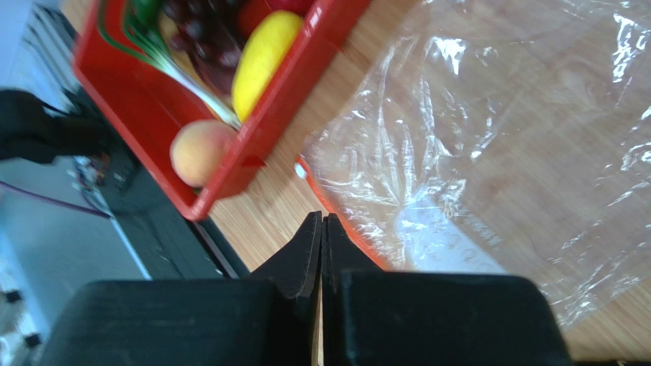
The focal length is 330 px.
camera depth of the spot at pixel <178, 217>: 0.452 meters
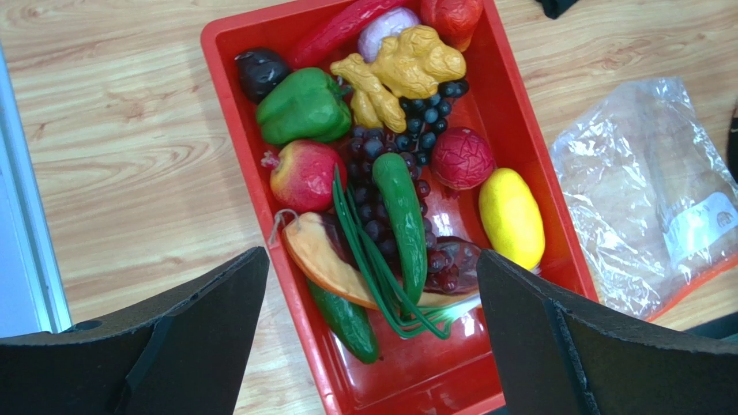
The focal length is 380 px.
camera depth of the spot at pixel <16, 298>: 0.367 meters
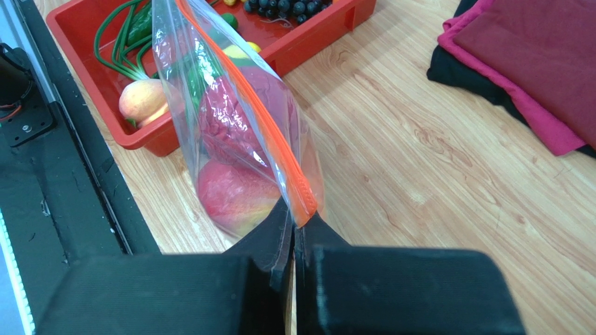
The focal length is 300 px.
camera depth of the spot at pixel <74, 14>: 0.444 meters
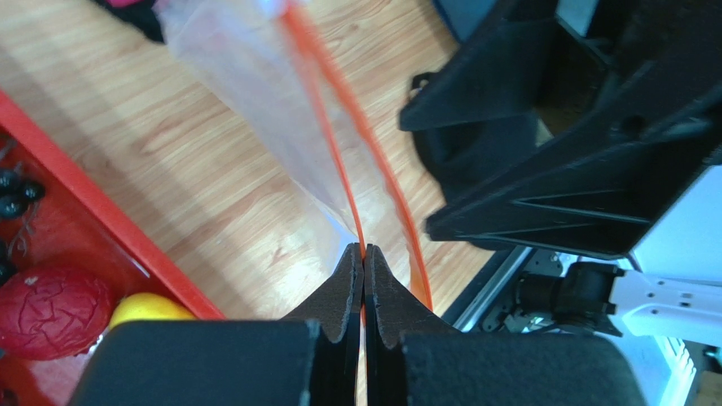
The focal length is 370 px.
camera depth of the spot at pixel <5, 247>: 0.252 meters
